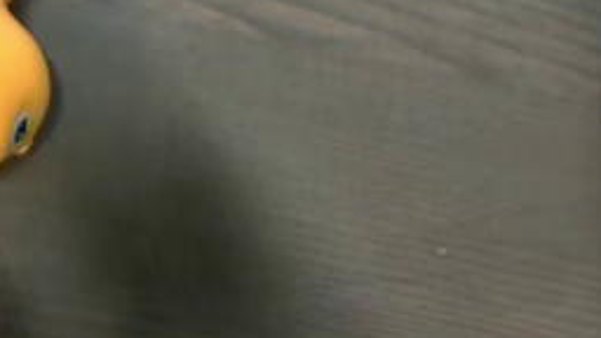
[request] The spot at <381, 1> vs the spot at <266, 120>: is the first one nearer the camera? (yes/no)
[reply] No.
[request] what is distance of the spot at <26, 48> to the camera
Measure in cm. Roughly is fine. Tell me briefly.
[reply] 23 centimetres, roughly.
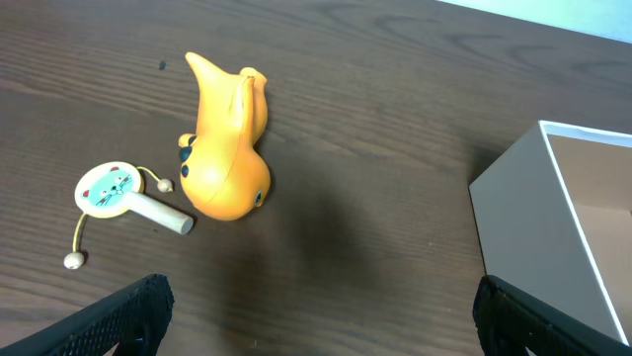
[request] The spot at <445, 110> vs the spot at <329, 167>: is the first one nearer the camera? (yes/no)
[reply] No.
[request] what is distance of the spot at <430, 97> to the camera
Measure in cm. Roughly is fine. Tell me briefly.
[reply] 39 centimetres, roughly.
